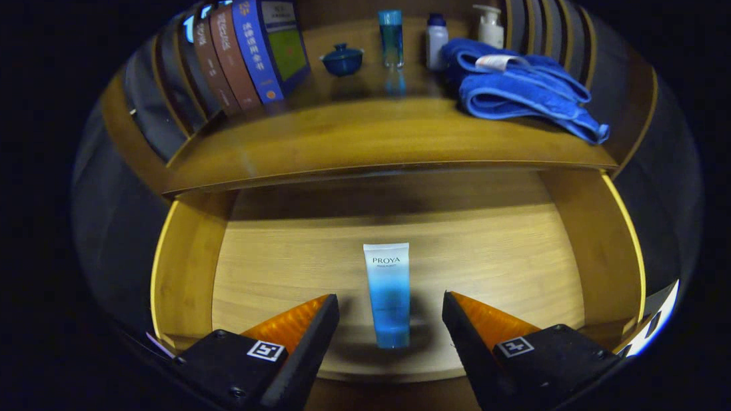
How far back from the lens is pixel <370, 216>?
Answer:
about 25.2 cm
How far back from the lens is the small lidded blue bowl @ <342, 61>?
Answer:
about 25.8 cm
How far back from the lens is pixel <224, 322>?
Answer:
about 19.6 cm
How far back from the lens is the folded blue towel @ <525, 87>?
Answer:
about 12.1 cm
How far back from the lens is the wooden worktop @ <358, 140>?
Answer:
about 16.3 cm
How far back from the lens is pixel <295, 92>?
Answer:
about 27.6 cm
